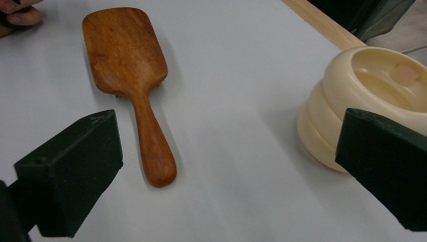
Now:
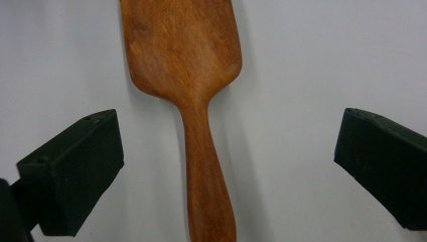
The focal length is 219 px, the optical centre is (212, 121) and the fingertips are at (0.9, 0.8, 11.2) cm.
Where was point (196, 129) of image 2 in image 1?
[142, 107]
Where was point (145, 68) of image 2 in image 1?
[105, 77]
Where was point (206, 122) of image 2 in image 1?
[148, 102]
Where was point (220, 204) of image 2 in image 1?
[161, 147]
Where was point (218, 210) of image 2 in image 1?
[160, 150]
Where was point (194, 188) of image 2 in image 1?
[144, 140]
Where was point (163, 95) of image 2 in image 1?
[118, 91]
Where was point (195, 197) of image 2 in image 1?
[145, 145]
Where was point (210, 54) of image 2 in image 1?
[146, 65]
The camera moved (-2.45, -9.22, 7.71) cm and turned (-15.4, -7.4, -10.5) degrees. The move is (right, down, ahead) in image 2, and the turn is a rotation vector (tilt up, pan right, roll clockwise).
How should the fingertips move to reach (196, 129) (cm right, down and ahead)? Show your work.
In image 1: (142, 107)
Lens distortion: small
Corrected for the turn = (142, 107) rotated by (15.4, 7.4, 10.5) degrees = (178, 36)
Shift in y = 36 - 129 = -93 px
Pixels from centre = 36 - 121 = -85 px
Depth = (focal length * move down - pixels from centre * move ahead) / shift = (219 * (-9.22) - (-85) * 7.71) / (-93) = (-2019.18 - (-655.35)) / (-93) = -1363.83 / (-93) = 14.7 cm
Right of the camera = (x - centre x) * depth / focal length = (196 - 212) * 14.7 / 219 = -1.1 cm
Down from the camera = (y - centre y) * depth / focal length = (129 - 121) * 14.7 / 219 = 0.5 cm
Offset = (right, down, depth) - fingertips = (-1.1, 0.5, 14.7) - (0.9, 0.8, 11.2) = (-2.0, -0.3, 3.5) cm
Would the fingertips close on that exact spot? no
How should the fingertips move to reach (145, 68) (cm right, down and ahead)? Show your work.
In image 1: (105, 77)
Lens distortion: small
Corrected for the turn = (105, 77) rotated by (15.4, 7.4, 10.5) degrees = (145, -3)
Shift in y = -3 - 68 = -71 px
Pixels from centre = -3 - 121 = -124 px
Depth = (focal length * move down - pixels from centre * move ahead) / shift = (219 * (-9.22) - (-124) * 7.71) / (-71) = (-2019.18 - (-956.04)) / (-71) = -1063.14 / (-71) = 15.0 cm
Right of the camera = (x - centre x) * depth / focal length = (145 - 212) * 15.0 / 219 = -4.6 cm
Down from the camera = (y - centre y) * depth / focal length = (68 - 121) * 15.0 / 219 = -3.6 cm
Offset = (right, down, depth) - fingertips = (-4.6, -3.6, 15.0) - (0.9, 0.8, 11.2) = (-5.5, -4.4, 3.8) cm
Would the fingertips close on that exact spot? no
